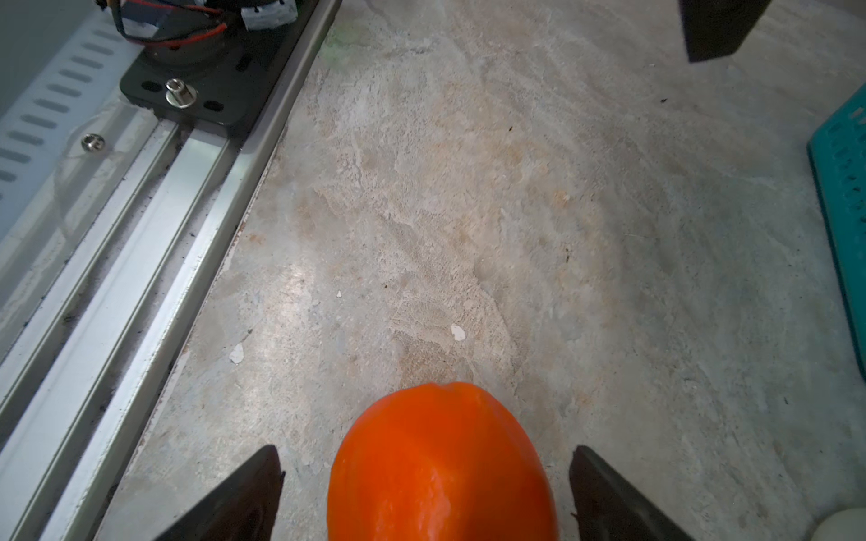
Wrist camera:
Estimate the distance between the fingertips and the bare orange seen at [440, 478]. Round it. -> 2 cm
